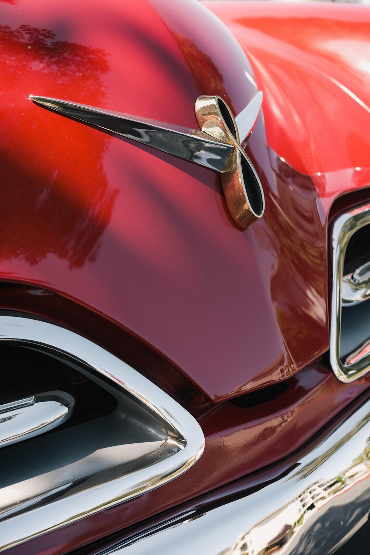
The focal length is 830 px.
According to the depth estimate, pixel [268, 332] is 73 cm from the camera.
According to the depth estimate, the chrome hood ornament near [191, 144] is 72 cm from the camera.
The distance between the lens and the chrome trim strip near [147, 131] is 70 cm.
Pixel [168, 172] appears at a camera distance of 70 cm.
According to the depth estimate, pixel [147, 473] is 67 cm from the camera.
